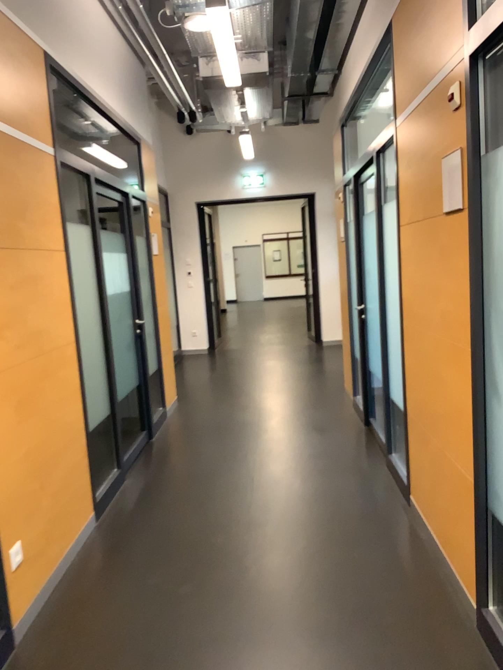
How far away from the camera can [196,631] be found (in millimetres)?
2244

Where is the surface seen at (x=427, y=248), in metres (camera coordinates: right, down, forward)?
(0.76, -0.37, 2.45)

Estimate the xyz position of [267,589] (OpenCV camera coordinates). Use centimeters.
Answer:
(6, 113, 249)

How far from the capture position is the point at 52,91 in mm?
3018

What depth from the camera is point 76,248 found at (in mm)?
3305

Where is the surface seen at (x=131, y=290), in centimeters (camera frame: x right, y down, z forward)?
(-100, -35, 461)

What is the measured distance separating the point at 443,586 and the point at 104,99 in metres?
3.63

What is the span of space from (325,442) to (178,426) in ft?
4.41

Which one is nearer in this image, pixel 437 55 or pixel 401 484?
pixel 437 55

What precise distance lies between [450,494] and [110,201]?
117 inches

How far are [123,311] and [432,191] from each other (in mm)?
2811

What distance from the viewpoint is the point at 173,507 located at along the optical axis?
3387 mm

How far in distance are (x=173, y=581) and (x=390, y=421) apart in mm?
2049

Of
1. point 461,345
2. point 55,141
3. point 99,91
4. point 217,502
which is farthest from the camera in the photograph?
point 99,91

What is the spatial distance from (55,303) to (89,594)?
1.39 metres

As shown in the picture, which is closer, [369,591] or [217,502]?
[369,591]

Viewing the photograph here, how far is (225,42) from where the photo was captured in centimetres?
389

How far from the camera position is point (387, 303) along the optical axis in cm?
348

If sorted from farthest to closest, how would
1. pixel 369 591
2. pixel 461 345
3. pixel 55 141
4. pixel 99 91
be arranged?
pixel 99 91 → pixel 55 141 → pixel 369 591 → pixel 461 345

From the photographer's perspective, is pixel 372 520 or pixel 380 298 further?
pixel 380 298

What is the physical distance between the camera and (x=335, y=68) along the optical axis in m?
4.57

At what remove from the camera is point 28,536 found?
2420mm

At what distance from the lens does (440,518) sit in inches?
97.2
